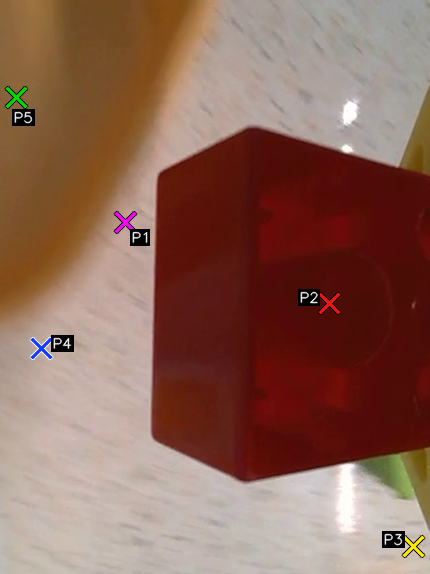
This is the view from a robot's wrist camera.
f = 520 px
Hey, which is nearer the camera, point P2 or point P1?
point P2
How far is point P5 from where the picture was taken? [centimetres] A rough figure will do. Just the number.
20
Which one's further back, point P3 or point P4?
point P3
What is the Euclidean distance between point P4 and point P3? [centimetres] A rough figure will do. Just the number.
21
